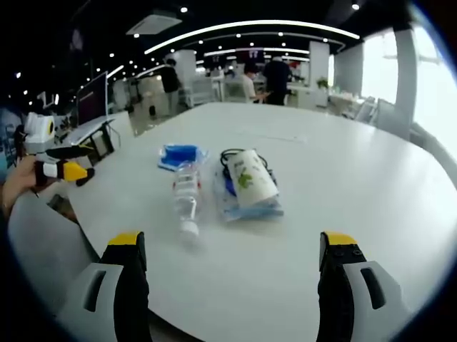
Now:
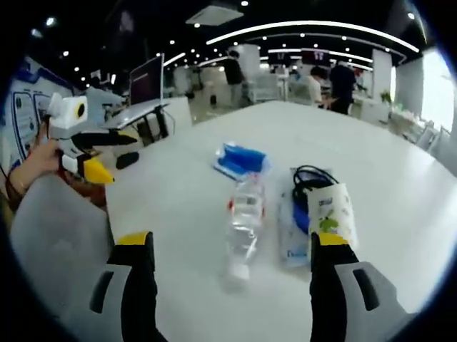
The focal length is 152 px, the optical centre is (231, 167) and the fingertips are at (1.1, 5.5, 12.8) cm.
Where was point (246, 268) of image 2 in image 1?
[194, 226]
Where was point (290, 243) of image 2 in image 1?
[225, 205]
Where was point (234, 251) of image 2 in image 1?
[180, 214]
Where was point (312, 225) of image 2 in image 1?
[234, 183]
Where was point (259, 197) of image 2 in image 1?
[195, 175]
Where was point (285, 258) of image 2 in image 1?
[223, 215]
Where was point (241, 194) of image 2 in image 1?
[181, 176]
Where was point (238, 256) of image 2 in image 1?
[184, 216]
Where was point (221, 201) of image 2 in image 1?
[167, 191]
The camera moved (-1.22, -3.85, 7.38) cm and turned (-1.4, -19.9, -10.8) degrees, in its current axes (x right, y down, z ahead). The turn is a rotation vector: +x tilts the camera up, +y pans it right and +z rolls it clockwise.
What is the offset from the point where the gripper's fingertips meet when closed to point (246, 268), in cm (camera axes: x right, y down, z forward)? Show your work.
Match in image 1: (194, 226)
Lens distortion: too large to triangulate
Estimated depth: about 14.8 cm
Right of the camera: about 1.7 cm
Down from the camera: about 11.9 cm
Offset = (right, down, depth) - fingertips = (1.7, 11.9, 14.8) - (1.1, 5.5, 12.8) = (0.6, 6.4, 2.0) cm
Between the fingers? no
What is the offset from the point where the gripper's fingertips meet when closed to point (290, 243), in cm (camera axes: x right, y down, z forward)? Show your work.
Match in image 1: (225, 205)
Lens distortion: too large to triangulate
Estimated depth: about 18.0 cm
Right of the camera: about 8.1 cm
Down from the camera: about 10.5 cm
Offset = (right, down, depth) - fingertips = (8.1, 10.5, 18.0) - (1.1, 5.5, 12.8) = (7.0, 5.0, 5.2) cm
Between the fingers? no
